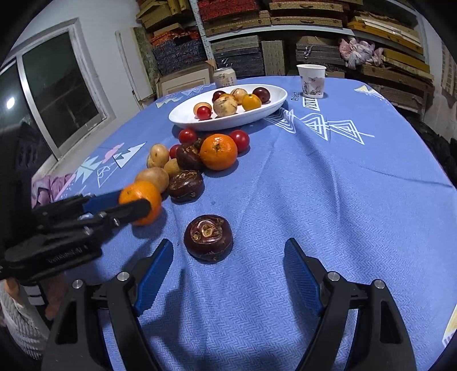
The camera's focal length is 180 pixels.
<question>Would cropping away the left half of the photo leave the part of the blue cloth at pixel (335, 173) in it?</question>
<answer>Yes</answer>
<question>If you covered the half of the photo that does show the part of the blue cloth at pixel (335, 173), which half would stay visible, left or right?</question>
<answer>Left</answer>
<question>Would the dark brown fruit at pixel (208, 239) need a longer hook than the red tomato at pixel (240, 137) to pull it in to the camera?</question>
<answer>No</answer>
